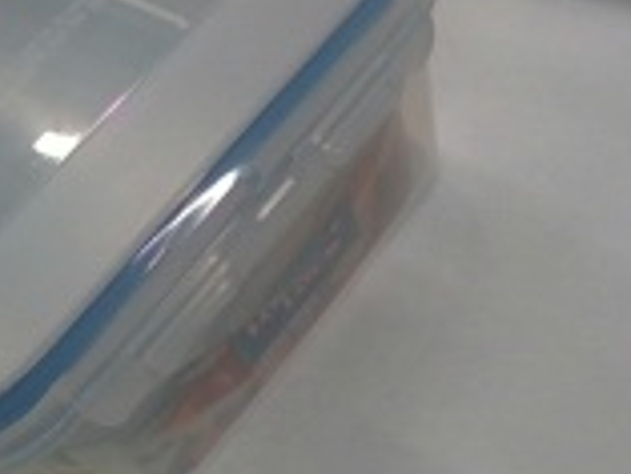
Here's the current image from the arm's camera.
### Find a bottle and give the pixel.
The camera can't see the bottle from here.

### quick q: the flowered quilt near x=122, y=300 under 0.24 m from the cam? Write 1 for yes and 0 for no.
This photo doesn't show any flowered quilt.

### container visible? Write 1 for yes and 0 for no.
1

### What's the distance from my viewpoint to the surface at x=202, y=463? I need it in metres. Reply in plain English.
It's 0.178 m away.

